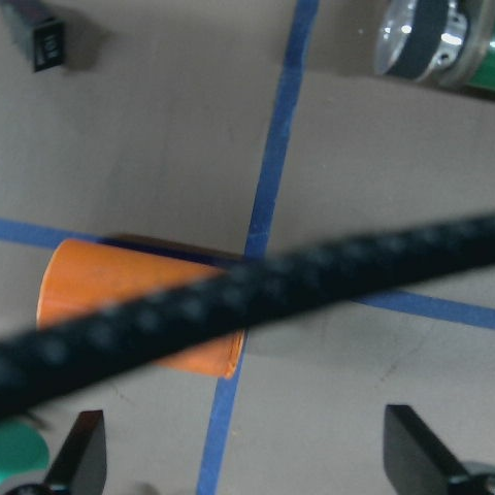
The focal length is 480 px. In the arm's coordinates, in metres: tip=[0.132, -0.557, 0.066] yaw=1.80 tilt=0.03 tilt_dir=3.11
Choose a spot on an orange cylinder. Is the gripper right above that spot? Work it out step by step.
Orange cylinder: at (90, 277)
Spot straight below the gripper: (234, 379)
Offset right in the image ~ -0.057 m
Offset up in the image ~ 0.044 m
Image right, in the arm's axes = (cos(yaw), sin(yaw)) = (cos(1.80), sin(1.80)) = (-0.227, 0.974)
Image up, in the arm's axes = (-sin(yaw), cos(yaw)) = (-0.974, -0.227)
Move = offset right * image right + offset up * image up = -0.057 * (-0.227, 0.974) + 0.044 * (-0.974, -0.227) = (-0.030, -0.066) m
Target = tip + move = (0.132, -0.557) + (-0.030, -0.066) = (0.102, -0.623) m
Distance to move = sqrt((-0.030)**2 + (-0.066)**2) = 0.072 m
Lined up (within 0.02 m)? 0.072 >= 0.02, so no
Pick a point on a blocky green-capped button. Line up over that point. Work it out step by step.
Blocky green-capped button: at (7, 449)
Spot straight below the gripper: (234, 379)
Offset right in the image ~ -0.100 m
Offset up in the image ~ -0.031 m
Image right, in the arm's axes = (cos(yaw), sin(yaw)) = (cos(1.80), sin(1.80)) = (-0.227, 0.974)
Image up, in the arm's axes = (-sin(yaw), cos(yaw)) = (-0.974, -0.227)
Move = offset right * image right + offset up * image up = -0.100 * (-0.227, 0.974) + (-0.031) * (-0.974, -0.227) = (0.053, -0.090) m
Target = tip + move = (0.132, -0.557) + (0.053, -0.090) = (0.185, -0.647) m
Distance to move = sqrt(0.053**2 + (-0.090)**2) = 0.104 m
Already lined up (within 0.02 m)? 0.104 >= 0.02, so no
